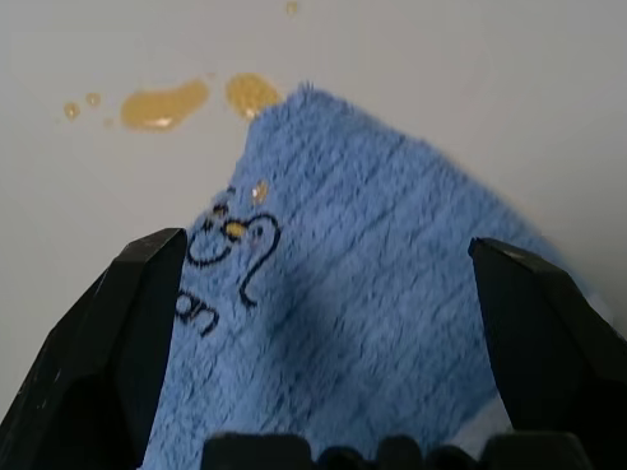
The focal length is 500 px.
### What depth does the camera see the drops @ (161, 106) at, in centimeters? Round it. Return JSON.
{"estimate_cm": 20}

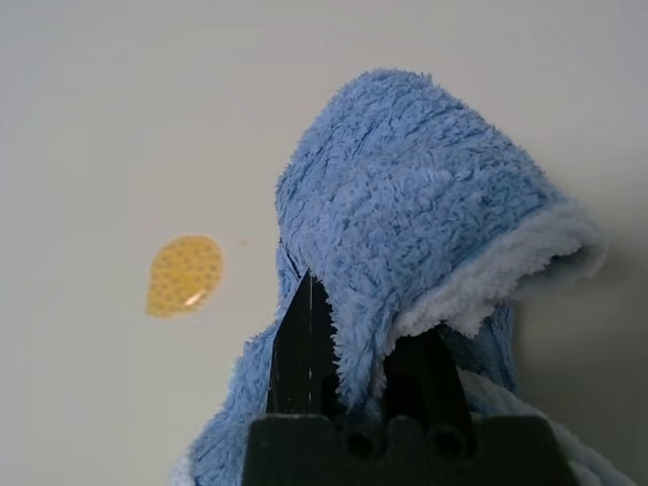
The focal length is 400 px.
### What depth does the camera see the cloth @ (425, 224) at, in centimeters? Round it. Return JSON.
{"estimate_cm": 8}

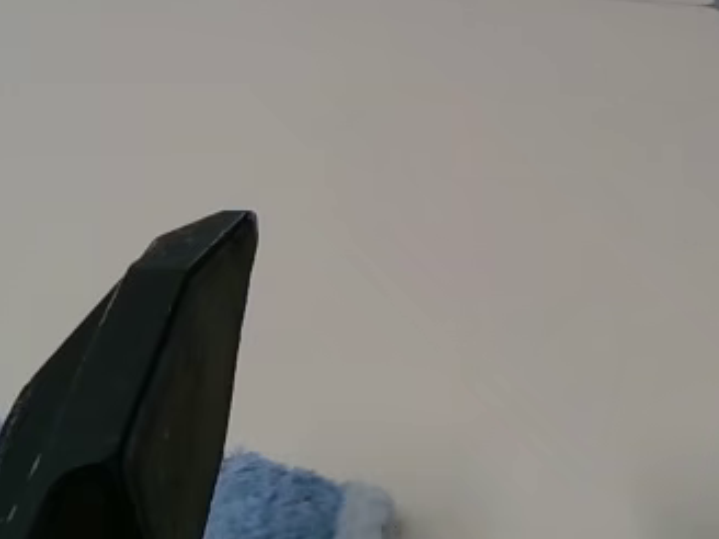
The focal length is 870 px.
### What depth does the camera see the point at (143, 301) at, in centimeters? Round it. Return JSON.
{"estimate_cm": 10}

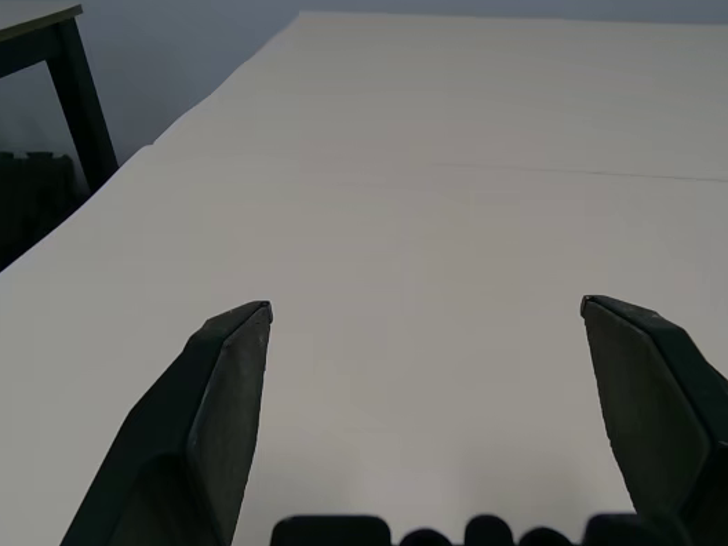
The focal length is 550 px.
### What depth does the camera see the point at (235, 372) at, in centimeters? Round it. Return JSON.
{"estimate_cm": 10}

